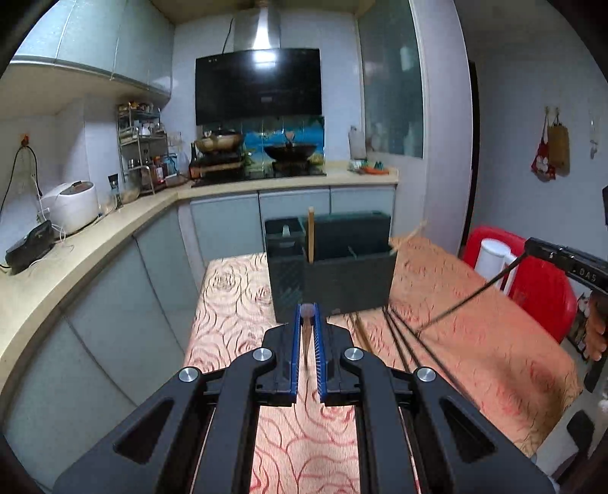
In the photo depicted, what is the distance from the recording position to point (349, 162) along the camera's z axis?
1647mm

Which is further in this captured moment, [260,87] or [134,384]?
[260,87]

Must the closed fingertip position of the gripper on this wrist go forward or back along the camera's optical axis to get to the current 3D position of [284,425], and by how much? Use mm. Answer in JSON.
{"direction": "forward", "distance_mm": 92}

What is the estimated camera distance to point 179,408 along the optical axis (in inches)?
1.79

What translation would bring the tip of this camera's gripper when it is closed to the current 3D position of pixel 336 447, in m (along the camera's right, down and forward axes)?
(0.037, 0.183, 0.061)

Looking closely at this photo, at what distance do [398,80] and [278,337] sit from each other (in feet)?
4.58

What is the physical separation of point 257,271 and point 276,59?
4.768 ft

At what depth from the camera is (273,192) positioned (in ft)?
3.76

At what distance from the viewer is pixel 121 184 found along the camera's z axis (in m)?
1.02

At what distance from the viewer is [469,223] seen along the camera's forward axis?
2.06 meters

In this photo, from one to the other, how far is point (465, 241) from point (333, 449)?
266.2 centimetres

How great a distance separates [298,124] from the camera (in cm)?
149.2

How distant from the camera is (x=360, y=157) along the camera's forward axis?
1.55 metres

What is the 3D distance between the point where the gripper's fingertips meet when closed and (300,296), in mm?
241

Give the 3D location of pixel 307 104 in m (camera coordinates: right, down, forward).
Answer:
(0.030, -0.985, 1.339)

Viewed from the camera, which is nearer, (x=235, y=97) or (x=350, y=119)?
(x=235, y=97)

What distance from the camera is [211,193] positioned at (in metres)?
1.10

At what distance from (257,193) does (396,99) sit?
93.5 centimetres

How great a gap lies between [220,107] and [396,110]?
1.09 m

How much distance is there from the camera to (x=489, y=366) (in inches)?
9.75

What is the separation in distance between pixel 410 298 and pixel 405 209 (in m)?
0.85

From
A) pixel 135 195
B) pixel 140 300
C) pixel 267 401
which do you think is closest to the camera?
pixel 267 401

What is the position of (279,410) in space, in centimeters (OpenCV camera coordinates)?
(-3.0, 19.6, 24.2)

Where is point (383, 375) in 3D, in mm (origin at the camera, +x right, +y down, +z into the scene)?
(25, 38, 62)

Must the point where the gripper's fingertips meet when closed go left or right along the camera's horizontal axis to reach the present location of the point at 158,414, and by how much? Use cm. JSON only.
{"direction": "left", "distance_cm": 4.0}

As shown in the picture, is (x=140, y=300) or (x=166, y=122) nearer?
(x=140, y=300)

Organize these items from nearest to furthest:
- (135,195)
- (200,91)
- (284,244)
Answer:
1. (284,244)
2. (135,195)
3. (200,91)
